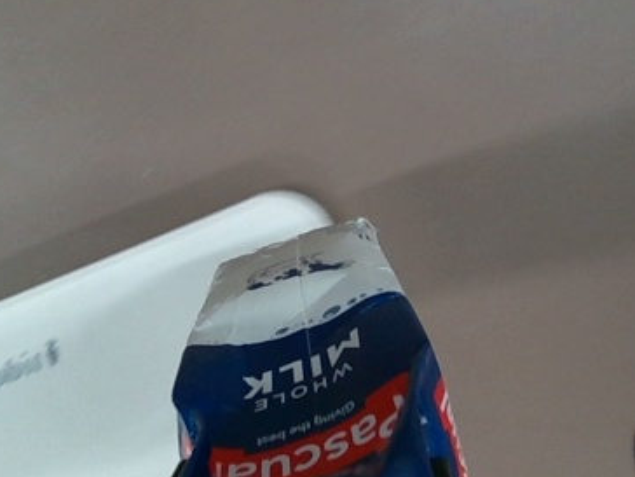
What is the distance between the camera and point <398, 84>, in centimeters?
~38.8 cm.

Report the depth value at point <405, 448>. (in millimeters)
~120 mm.

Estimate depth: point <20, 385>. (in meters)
~0.440 m.

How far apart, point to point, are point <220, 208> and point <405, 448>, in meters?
~0.303 m.

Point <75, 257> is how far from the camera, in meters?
~0.419 m.

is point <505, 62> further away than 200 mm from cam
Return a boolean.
True

